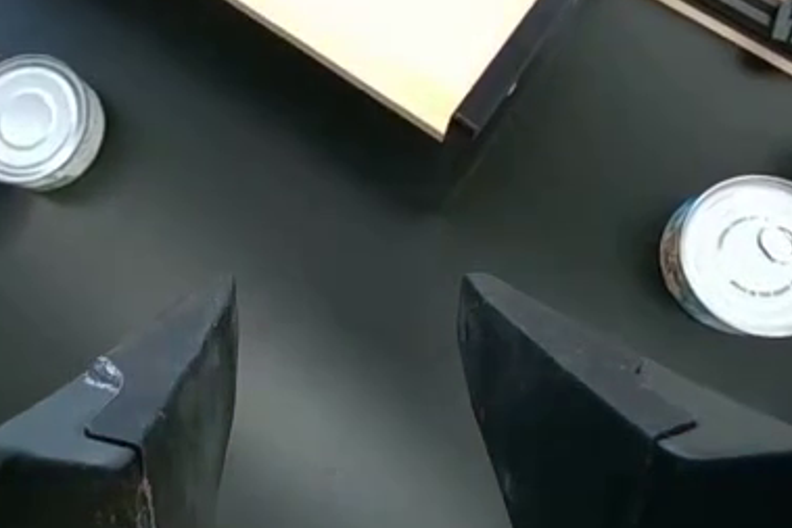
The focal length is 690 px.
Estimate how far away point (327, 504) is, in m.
0.403
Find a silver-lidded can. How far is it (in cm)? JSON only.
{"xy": [755, 247], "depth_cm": 37.1}
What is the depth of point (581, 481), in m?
0.071
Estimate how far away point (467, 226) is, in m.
0.425
